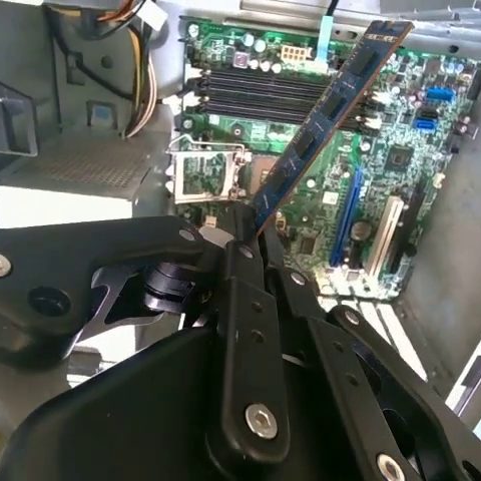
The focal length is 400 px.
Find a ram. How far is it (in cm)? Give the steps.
Location: (326, 115)
Opposite edges: (255, 214), (394, 22)
Size in the image = √((394 − 255)² + (214 − 22)²) = 237 px
True size ≈ 8.0 cm
Depth = focal length × true size / size in the image = 400 × 8.0 / 237 = 13.5 cm
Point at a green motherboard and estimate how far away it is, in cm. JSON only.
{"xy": [396, 151], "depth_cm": 34.9}
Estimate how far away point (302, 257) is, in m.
0.40
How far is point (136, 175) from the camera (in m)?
0.26
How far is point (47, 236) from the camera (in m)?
0.08
